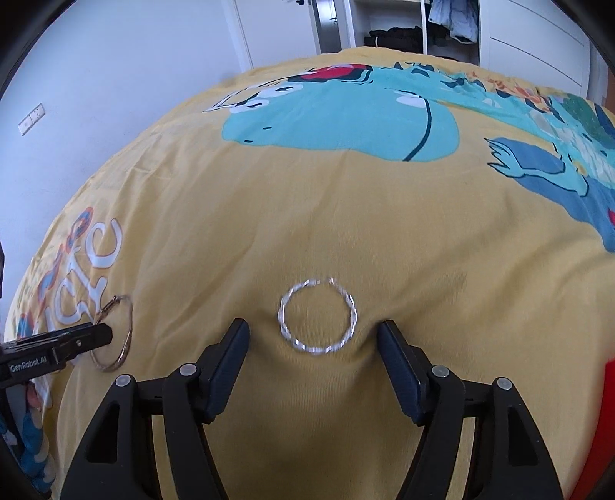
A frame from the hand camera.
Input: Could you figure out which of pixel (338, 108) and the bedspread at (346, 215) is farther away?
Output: Pixel (338, 108)
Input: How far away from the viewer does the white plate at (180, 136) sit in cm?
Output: No white plate in this image
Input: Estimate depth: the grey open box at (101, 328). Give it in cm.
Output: No grey open box in this image
